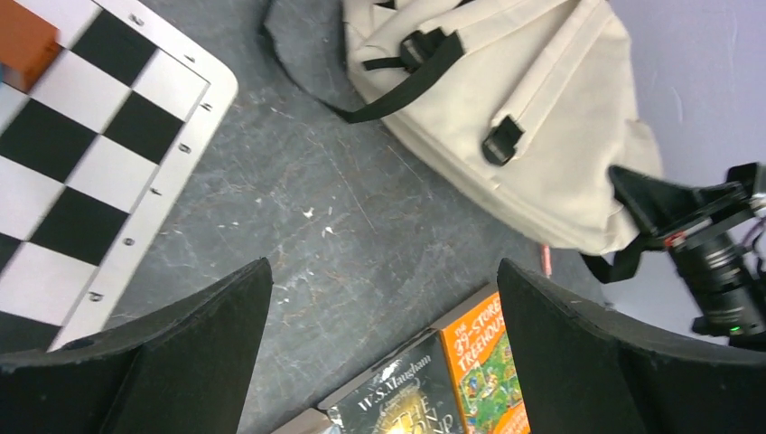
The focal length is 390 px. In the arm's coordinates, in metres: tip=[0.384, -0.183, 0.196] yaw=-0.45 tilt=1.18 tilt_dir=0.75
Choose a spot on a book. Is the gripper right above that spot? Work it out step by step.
Book: at (397, 400)
Where the gripper would land: (220, 274)
Error right in the image ~ 0.166 m
Error up in the image ~ -0.119 m
Image right, in the arm's axes = (cos(yaw), sin(yaw)) = (cos(-0.45), sin(-0.45)) = (0.900, -0.435)
Image up, in the arm's axes = (-sin(yaw), cos(yaw)) = (0.435, 0.900)
Move = error right * image right + error up * image up = 0.166 * (0.900, -0.435) + (-0.119) * (0.435, 0.900) = (0.098, -0.179) m
Goal = tip + move = (0.384, -0.183) + (0.098, -0.179) = (0.482, -0.362) m
Distance to move = sqrt(0.098**2 + (-0.179)**2) = 0.204 m
Lined up (within 0.02 m)? 0.204 >= 0.02, so no
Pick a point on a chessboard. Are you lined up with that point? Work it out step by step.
Chessboard: at (107, 130)
Where the gripper would land: (220, 274)
Error right in the image ~ -0.077 m
Error up in the image ~ 0.090 m
Image right, in the arm's axes = (cos(yaw), sin(yaw)) = (cos(-0.45), sin(-0.45)) = (0.900, -0.435)
Image up, in the arm's axes = (-sin(yaw), cos(yaw)) = (0.435, 0.900)
Move = error right * image right + error up * image up = -0.077 * (0.900, -0.435) + 0.090 * (0.435, 0.900) = (-0.030, 0.114) m
Goal = tip + move = (0.384, -0.183) + (-0.030, 0.114) = (0.354, -0.069) m
Distance to move = sqrt((-0.030)**2 + 0.114**2) = 0.118 m
Lined up (within 0.02 m)? 0.118 >= 0.02, so no
